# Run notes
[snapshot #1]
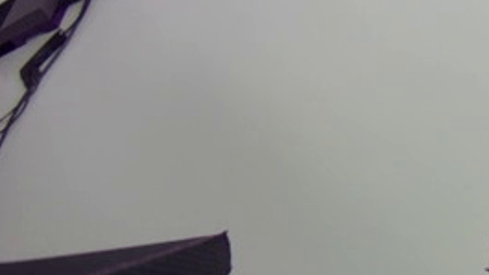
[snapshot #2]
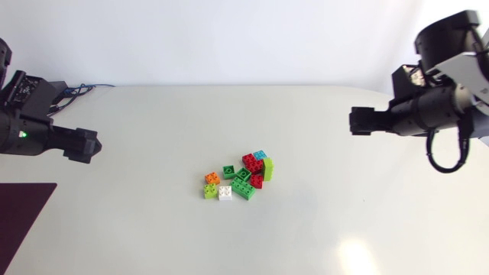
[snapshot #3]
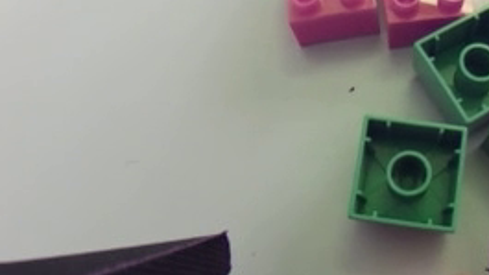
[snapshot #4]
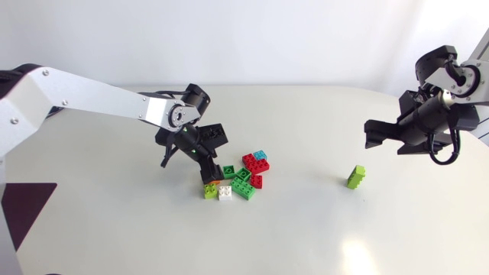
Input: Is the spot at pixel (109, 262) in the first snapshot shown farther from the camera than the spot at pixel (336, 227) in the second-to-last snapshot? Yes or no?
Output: No.
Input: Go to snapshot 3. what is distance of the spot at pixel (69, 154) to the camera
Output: 19.0 cm.
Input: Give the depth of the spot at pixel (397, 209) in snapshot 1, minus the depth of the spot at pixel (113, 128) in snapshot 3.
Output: 13.3 cm.
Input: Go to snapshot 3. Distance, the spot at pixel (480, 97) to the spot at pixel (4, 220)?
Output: 23.0 cm.
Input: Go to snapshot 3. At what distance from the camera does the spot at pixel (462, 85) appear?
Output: 11.7 cm.
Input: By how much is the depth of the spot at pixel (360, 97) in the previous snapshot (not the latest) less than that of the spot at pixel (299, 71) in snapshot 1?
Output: 27.6 cm.
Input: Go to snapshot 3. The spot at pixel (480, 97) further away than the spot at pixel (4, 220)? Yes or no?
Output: No.
